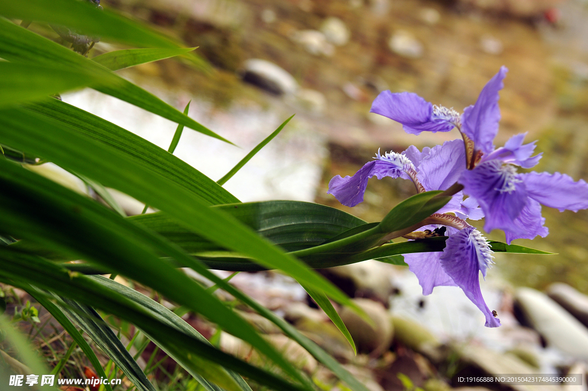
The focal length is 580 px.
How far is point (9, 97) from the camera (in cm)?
19.6
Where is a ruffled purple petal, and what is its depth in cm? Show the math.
Location: (467, 267)
Opposite edges: (458, 233), (487, 326)
Size in pixels = √((487 − 458)² + (326 − 233)²) = 97 px
True size ≈ 4.8 cm
Distance = focal length × true size / size in pixels = 580 × 4.8 / 97 = 28.7 cm
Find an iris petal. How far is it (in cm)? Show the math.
Location: (409, 112)
Opposite edges: (375, 99), (452, 128)
Size in pixels = √((452 − 375)² + (128 − 99)²) = 82 px
True size ≈ 4.4 cm
Distance = focal length × true size / size in pixels = 580 × 4.4 / 82 = 31.1 cm
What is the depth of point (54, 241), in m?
0.210
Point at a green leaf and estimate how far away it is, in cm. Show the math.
Location: (134, 150)
Opposite edges: (41, 100), (238, 201)
Size in pixels = √((238 − 41)² + (201 − 100)²) = 221 px
True size ≈ 11.6 cm
Distance = focal length × true size / size in pixels = 580 × 11.6 / 221 = 30.4 cm
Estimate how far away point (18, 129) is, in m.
0.210
